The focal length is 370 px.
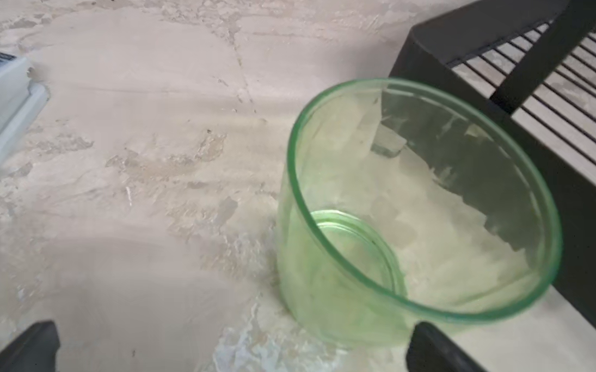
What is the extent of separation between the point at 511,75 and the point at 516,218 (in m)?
0.069

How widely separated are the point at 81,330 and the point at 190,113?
0.436ft

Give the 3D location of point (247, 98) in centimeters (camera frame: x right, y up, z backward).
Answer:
(-3.7, 5.8, -25.1)

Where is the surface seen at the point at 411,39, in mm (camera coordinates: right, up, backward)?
(58, 74, -200)

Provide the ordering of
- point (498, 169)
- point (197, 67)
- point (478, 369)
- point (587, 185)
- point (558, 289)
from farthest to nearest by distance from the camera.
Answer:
1. point (197, 67)
2. point (558, 289)
3. point (587, 185)
4. point (498, 169)
5. point (478, 369)

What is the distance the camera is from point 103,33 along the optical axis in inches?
10.20

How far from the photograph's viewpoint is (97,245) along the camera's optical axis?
179mm

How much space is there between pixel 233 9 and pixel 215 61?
69 mm

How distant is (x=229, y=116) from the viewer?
0.787ft

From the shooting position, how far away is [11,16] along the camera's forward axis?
0.251 meters

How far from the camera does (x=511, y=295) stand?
0.377 feet

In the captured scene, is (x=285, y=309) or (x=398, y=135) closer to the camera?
(x=398, y=135)

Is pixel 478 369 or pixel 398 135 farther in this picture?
pixel 398 135

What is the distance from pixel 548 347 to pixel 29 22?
1.262 ft

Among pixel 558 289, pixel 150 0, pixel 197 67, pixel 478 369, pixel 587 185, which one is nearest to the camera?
pixel 478 369

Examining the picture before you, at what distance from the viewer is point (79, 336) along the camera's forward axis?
0.158 m

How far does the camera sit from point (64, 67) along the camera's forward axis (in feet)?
0.768

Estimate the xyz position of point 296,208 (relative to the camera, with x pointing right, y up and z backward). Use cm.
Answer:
(-0.1, -0.6, -11.2)

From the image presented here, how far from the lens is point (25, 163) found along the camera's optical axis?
7.54 inches

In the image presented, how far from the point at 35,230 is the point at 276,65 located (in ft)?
0.627

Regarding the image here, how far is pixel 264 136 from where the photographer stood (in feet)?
0.779

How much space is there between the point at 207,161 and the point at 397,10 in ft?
0.781

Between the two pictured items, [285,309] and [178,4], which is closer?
[285,309]
